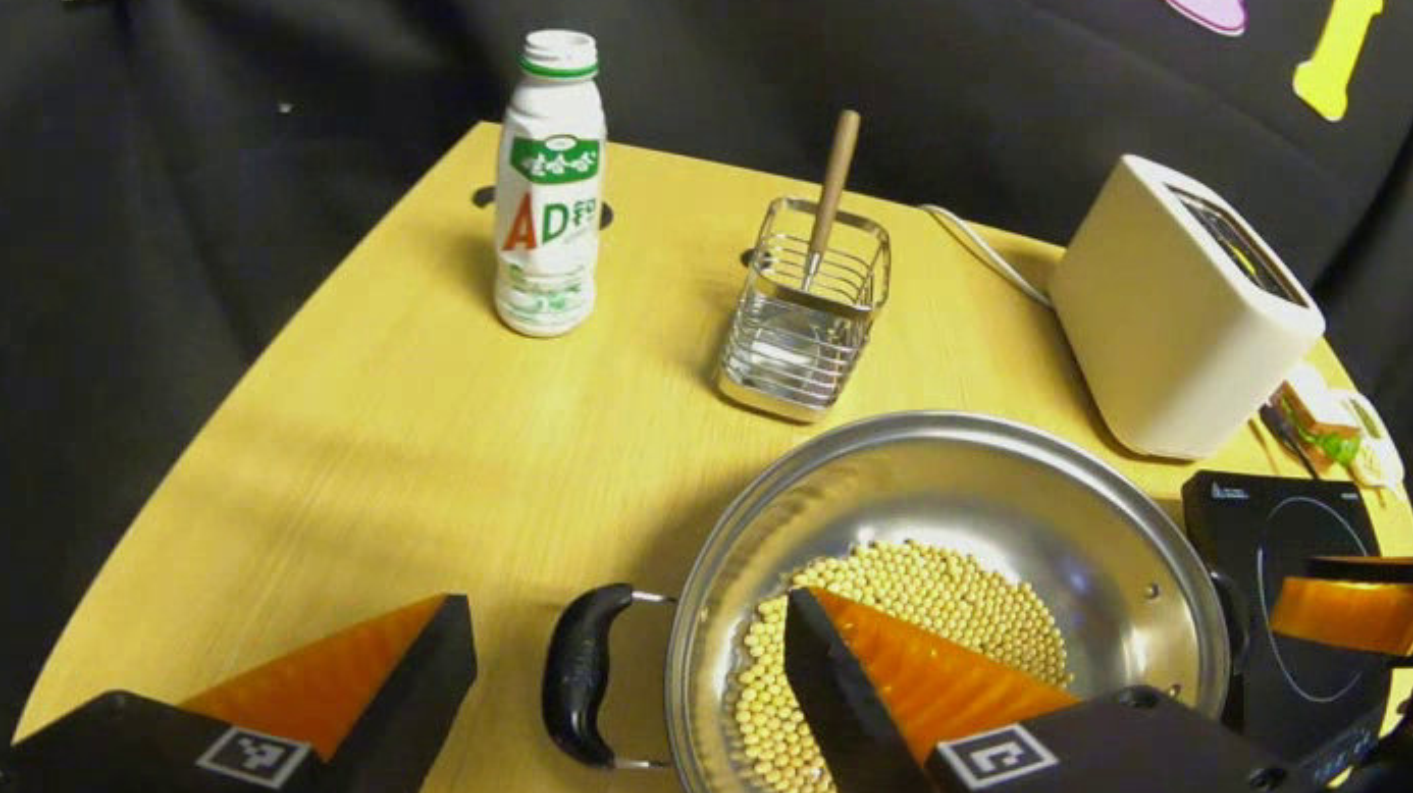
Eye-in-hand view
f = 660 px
Which way would a fan aimed from the black handle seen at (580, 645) at the white toaster push the air, left or right as seen by the camera?
A. right B. left
A. right

From the camera's viewpoint, would 'go right of the bottle seen at (553, 119)' be a good hint for finding the white toaster?
A. no B. yes
B. yes

Trimming the image from the top edge downward, which of the bottle seen at (553, 119) or the white toaster stays visible longer?
A. the bottle B. the white toaster
B. the white toaster

Moving the white toaster and the black handle only sideways so that one eclipses the other as seen from the camera, which gets eclipsed, the black handle or the white toaster?
A. the white toaster B. the black handle
A. the white toaster

Suppose a depth-based mist overlay is applied to the picture. Which of the bottle seen at (553, 119) or the black handle would be hidden less by the mist?
A. the black handle B. the bottle
A. the black handle

